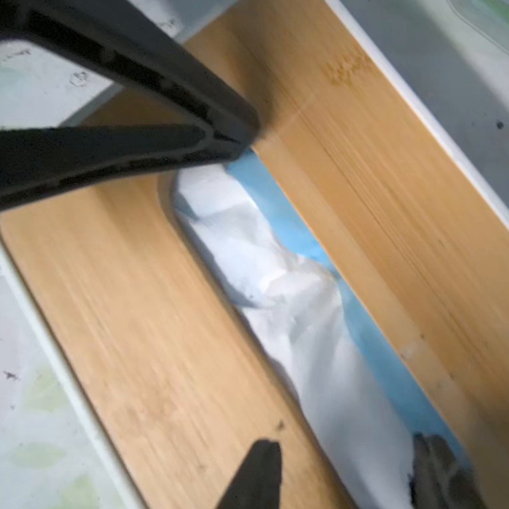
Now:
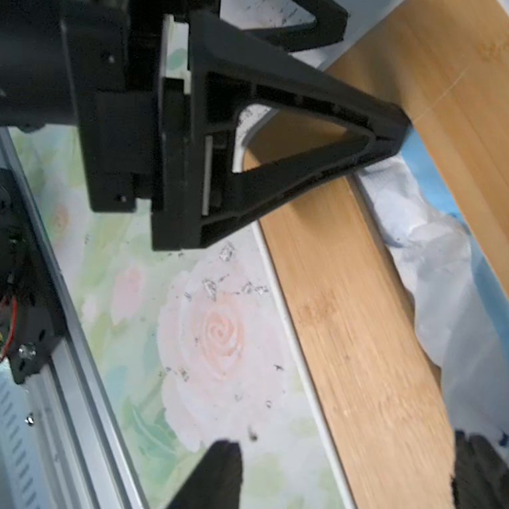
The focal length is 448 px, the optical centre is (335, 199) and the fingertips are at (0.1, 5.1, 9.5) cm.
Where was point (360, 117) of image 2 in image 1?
[197, 104]
